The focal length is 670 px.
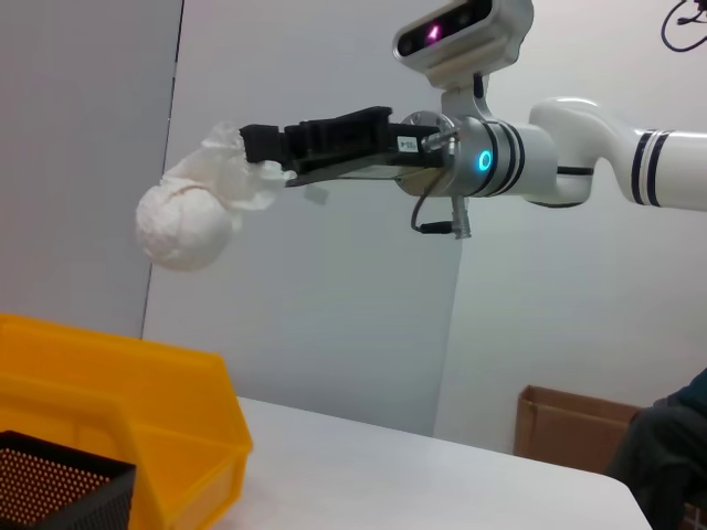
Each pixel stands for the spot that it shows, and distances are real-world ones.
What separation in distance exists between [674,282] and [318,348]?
2565mm

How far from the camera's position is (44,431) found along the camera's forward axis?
1.228 feet

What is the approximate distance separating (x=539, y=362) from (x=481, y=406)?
32.8cm

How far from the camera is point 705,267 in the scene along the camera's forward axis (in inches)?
117.12

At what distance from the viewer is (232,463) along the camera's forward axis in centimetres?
46.3

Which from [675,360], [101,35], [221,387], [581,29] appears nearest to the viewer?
[221,387]

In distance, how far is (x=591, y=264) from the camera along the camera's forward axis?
2.988 meters

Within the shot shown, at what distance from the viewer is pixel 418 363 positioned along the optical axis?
0.892 metres

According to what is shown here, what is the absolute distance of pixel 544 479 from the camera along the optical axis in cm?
69.9

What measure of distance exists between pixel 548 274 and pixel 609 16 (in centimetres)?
108.0

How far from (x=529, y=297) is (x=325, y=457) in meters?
2.495

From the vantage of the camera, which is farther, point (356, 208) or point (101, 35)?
point (356, 208)

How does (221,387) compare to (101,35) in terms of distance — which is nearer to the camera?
(221,387)

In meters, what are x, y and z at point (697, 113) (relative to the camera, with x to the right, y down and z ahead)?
(1.385, -0.613, 2.679)

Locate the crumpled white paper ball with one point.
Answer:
(189, 215)

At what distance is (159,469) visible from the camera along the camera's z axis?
488mm

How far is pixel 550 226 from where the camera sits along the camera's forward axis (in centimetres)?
298.4

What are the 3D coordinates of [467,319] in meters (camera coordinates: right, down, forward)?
(0.546, 0.232, 3.024)
